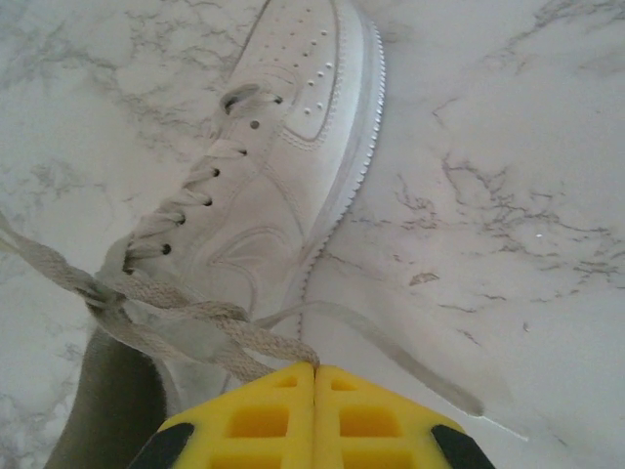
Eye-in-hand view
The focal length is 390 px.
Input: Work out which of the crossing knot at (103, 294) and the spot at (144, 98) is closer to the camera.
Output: the crossing knot at (103, 294)
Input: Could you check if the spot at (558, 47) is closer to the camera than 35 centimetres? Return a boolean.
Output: true
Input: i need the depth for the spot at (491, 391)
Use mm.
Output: 170 millimetres
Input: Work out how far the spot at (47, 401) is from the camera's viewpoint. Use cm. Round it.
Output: 32 centimetres
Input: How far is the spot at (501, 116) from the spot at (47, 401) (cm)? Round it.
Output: 40 centimetres
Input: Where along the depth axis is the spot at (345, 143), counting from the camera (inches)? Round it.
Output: 7 inches
